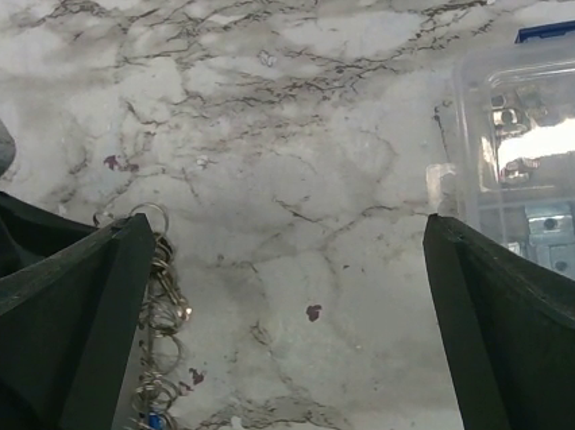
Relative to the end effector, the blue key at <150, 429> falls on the left.
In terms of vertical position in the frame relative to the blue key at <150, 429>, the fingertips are further up.
